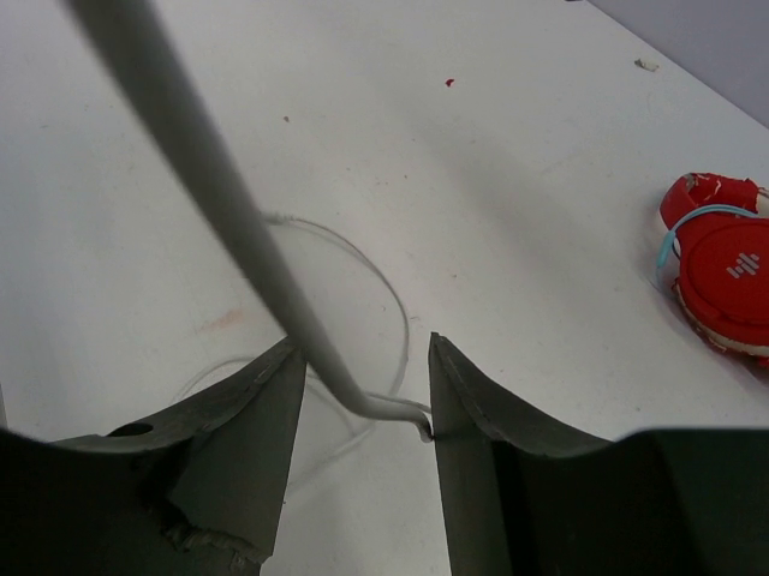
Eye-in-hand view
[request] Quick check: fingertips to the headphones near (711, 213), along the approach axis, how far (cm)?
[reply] About 15.9 centimetres.
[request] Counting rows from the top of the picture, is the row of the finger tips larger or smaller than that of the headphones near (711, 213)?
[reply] Larger.
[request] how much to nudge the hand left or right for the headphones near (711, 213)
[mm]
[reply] Right 224 millimetres.
